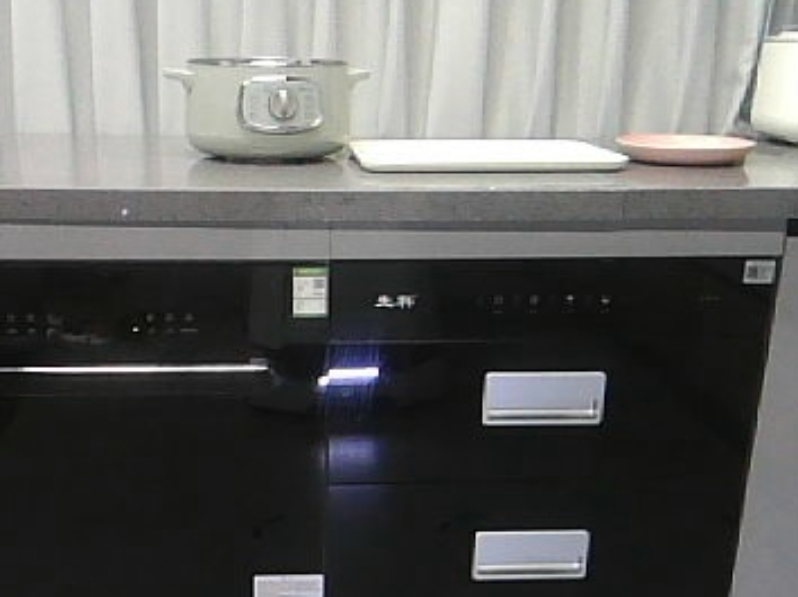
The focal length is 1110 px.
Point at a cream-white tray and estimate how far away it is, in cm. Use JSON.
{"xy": [490, 154], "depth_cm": 166.4}
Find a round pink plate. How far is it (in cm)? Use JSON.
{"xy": [686, 149], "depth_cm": 159.8}
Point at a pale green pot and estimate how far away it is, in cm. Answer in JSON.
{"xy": [269, 109], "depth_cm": 154.8}
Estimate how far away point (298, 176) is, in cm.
147.6
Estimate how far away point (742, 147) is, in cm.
162.1
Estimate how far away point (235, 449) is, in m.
1.498
